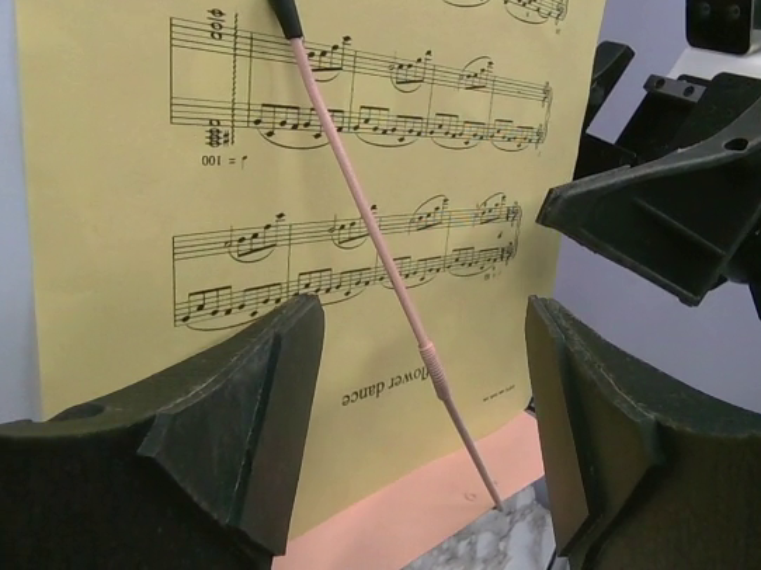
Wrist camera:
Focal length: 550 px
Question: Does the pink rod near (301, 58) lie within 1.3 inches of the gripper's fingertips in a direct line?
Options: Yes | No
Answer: No

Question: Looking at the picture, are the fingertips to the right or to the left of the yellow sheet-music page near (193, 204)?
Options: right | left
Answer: right

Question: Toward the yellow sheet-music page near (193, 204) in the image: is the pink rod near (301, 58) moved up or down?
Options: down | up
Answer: down

